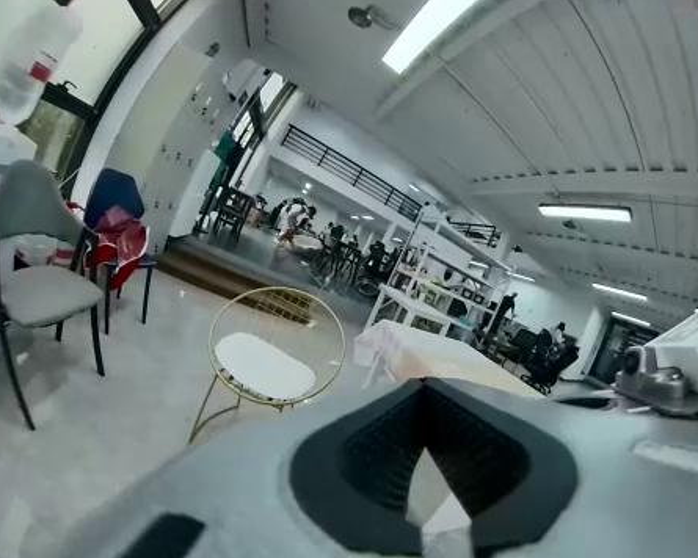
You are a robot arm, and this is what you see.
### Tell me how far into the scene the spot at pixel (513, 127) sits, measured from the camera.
~5.7 feet

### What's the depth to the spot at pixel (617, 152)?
~3.5 feet

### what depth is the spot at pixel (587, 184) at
~5.1 feet

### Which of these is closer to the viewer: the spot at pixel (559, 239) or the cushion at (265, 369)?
The cushion at (265, 369)

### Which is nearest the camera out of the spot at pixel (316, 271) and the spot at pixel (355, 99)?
The spot at pixel (355, 99)

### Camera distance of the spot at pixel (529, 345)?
~11.1 feet

